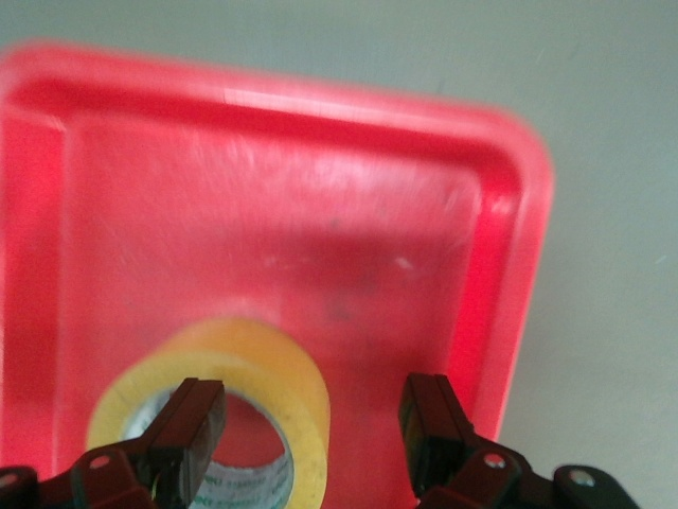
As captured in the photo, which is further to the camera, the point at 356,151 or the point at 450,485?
the point at 356,151

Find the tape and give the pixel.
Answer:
(255,365)

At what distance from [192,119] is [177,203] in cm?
4.3

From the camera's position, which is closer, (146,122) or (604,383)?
(146,122)

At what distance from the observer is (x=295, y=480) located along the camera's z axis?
0.18 meters

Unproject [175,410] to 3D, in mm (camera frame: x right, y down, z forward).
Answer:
(-50, 46, 122)

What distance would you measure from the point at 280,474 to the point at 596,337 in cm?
18.9

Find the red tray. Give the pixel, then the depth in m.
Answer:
[507,266], 0.194 m

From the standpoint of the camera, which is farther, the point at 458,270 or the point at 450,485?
the point at 458,270

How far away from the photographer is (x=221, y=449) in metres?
0.24

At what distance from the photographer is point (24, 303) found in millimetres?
208

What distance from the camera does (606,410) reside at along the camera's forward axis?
232mm

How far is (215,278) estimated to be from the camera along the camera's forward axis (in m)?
0.22

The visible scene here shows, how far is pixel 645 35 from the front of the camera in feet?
0.66

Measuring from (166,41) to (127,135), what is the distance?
0.05 m

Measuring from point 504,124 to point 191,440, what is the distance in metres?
0.17

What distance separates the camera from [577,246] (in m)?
0.22

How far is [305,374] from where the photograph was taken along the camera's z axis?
0.21 meters

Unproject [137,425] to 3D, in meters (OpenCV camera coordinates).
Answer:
(-0.089, 0.074, 0.177)
